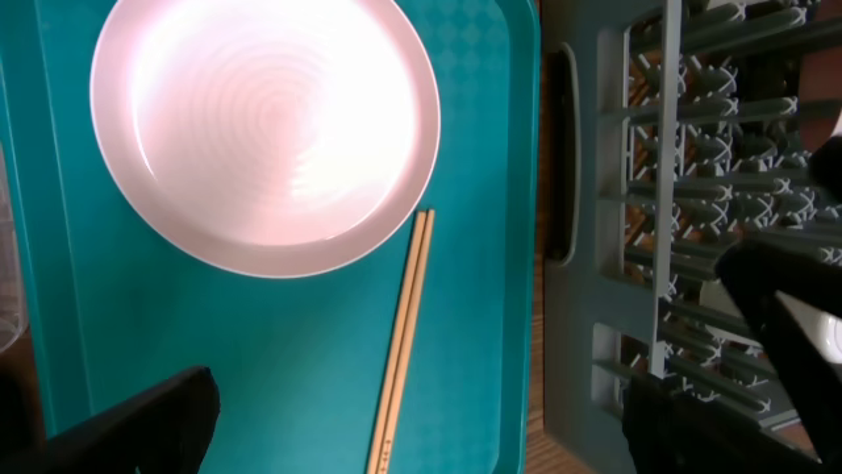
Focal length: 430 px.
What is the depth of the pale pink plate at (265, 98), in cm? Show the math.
Actual span ≈ 18.4 cm
Opposite edges: (98, 138), (438, 138)
Apparent span = 438 − 98 = 340 px
Distance = focal length × actual span / apparent span = 430 × 18.4 / 340 = 23.3 cm
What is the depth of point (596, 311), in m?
0.289
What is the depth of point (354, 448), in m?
0.304
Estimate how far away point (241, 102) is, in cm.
24.7
